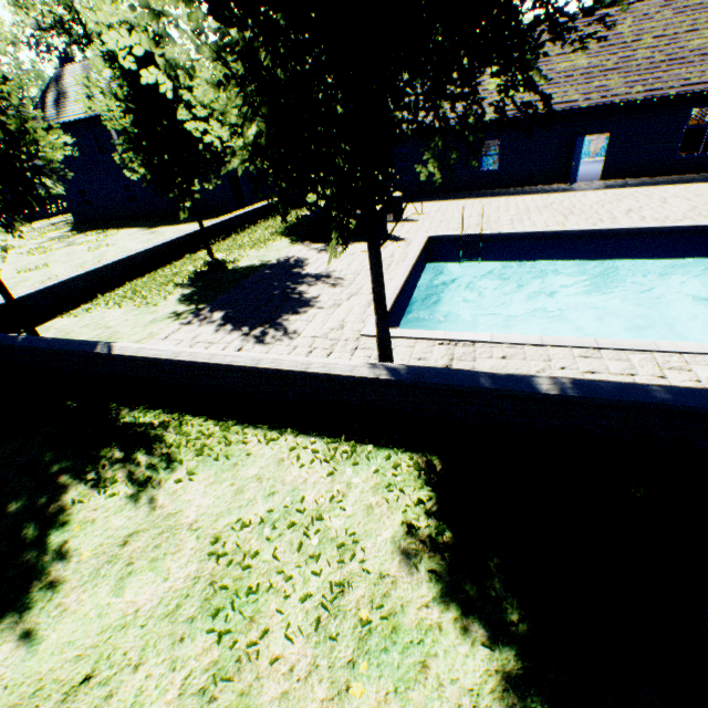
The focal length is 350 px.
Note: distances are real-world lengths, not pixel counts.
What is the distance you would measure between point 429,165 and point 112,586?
5912mm

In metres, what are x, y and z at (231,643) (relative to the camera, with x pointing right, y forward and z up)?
(-1.03, 2.98, -2.44)

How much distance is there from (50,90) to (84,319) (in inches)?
1291

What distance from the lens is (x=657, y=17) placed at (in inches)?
698

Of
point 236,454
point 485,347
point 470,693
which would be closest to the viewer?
point 470,693

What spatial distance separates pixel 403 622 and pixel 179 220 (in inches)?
1083

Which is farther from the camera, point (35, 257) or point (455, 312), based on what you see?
point (35, 257)

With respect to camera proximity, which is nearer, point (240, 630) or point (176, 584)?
point (240, 630)

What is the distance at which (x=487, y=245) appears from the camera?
12.9m

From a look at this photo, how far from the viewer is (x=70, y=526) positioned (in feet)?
13.7

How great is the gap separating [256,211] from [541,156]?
15.9 meters

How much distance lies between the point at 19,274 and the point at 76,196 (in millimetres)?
19247

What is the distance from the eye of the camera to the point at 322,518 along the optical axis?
12.6 feet

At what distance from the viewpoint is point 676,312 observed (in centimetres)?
1042

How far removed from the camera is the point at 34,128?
25.5ft

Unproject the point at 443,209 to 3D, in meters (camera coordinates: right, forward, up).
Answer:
(4.36, 17.34, 7.07)

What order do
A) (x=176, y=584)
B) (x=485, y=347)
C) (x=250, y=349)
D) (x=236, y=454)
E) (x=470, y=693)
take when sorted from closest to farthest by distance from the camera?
(x=470, y=693), (x=176, y=584), (x=236, y=454), (x=485, y=347), (x=250, y=349)

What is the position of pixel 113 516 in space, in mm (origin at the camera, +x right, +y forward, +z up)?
(-2867, 4219, -1931)

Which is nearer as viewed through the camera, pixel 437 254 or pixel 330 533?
pixel 330 533

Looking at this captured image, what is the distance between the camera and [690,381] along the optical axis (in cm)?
503

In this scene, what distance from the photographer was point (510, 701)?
8.17ft

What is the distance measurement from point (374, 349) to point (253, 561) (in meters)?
4.15

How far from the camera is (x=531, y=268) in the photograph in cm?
1286
